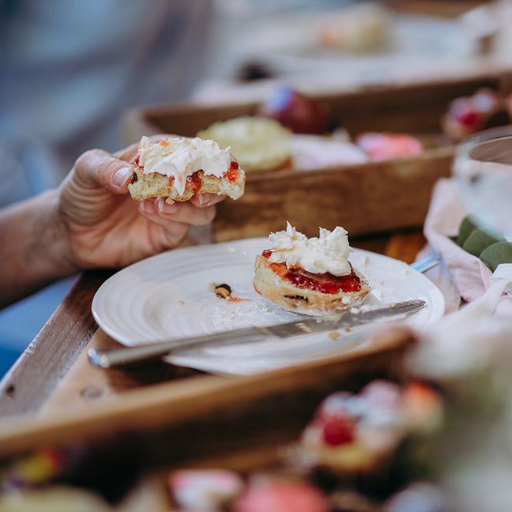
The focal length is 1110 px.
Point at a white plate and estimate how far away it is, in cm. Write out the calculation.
Location: (199, 309)
Opposite edges: (92, 306), (443, 304)
Size in pixels = √((443 − 92)² + (306 − 304)²) = 351 px
Real size ≈ 21.1 cm
Distance = focal length × real size / size in pixels = 1110 × 21.1 / 351 = 66.7 cm
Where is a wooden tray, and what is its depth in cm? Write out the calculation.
Location: (334, 186)
Opposite edges: (126, 141), (508, 91)
Size in pixels = √((508 − 126)² + (141 − 91)²) = 385 px
Real size ≈ 28.7 cm
Distance = focal length × real size / size in pixels = 1110 × 28.7 / 385 = 82.7 cm
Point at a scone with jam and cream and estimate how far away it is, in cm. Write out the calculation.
Location: (185, 170)
Opposite edges: (133, 168), (243, 171)
Size in pixels = √((243 − 133)² + (171 − 168)²) = 110 px
Real size ≈ 6.7 cm
Distance = focal length × real size / size in pixels = 1110 × 6.7 / 110 = 67.6 cm
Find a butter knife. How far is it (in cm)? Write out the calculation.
Location: (251, 333)
Opposite edges: (90, 361), (424, 304)
Size in pixels = √((424 − 90)² + (361 − 304)²) = 339 px
Real size ≈ 18.5 cm
Distance = focal length × real size / size in pixels = 1110 × 18.5 / 339 = 60.6 cm
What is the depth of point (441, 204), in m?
0.788
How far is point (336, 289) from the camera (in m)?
0.654
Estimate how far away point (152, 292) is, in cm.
67.6
